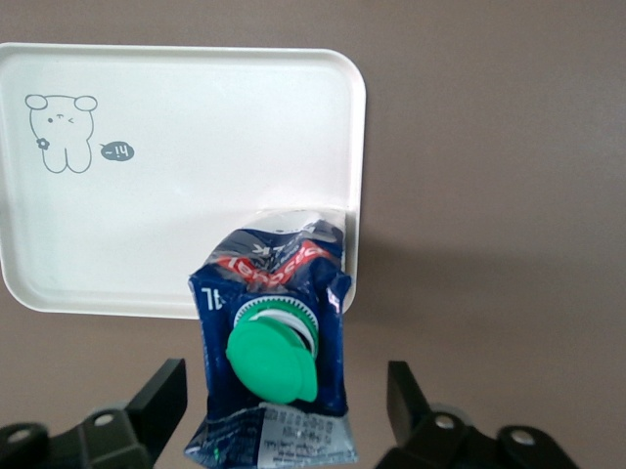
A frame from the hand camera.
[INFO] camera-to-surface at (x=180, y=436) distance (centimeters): 36.3
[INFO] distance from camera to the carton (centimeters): 12.5
